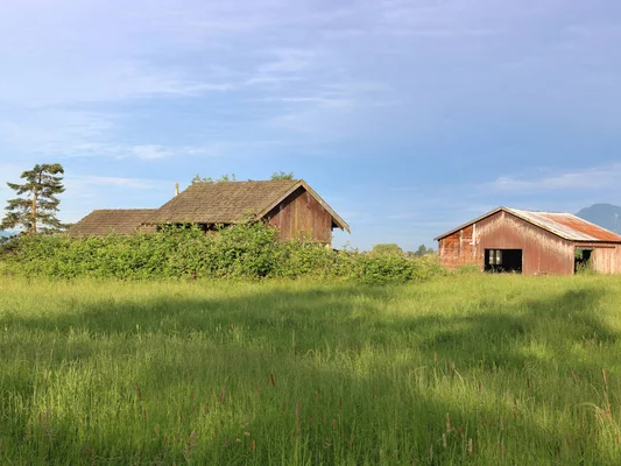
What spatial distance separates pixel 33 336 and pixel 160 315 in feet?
10.4

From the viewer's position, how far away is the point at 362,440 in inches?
153

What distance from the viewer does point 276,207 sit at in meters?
32.1

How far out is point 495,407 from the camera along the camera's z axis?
14.9ft

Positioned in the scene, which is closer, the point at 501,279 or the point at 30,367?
the point at 30,367

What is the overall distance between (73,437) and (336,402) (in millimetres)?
2044

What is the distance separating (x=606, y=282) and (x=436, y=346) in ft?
62.2

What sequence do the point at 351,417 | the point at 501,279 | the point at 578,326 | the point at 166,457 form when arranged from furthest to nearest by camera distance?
the point at 501,279 → the point at 578,326 → the point at 351,417 → the point at 166,457

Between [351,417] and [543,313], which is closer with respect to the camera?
[351,417]

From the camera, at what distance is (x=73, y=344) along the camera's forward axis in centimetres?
739

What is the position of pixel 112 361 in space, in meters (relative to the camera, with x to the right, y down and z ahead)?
(-2.12, 1.38, 5.85)

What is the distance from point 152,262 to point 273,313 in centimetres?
1303

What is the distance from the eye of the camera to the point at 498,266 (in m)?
45.8

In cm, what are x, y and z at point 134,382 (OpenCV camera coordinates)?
(-166, 142, 516)

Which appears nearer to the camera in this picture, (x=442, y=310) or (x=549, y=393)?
(x=549, y=393)

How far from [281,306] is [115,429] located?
8.86 metres

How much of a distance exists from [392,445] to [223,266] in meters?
19.5

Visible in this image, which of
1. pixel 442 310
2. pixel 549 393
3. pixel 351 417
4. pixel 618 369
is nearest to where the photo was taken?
pixel 351 417

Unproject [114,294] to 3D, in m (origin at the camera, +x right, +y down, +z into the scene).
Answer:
(-5.62, 1.76, 15.68)

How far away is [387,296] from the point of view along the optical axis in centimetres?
1591

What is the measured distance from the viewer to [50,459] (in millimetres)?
3632

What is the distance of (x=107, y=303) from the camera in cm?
1319

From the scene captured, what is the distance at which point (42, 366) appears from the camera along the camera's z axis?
5.76m
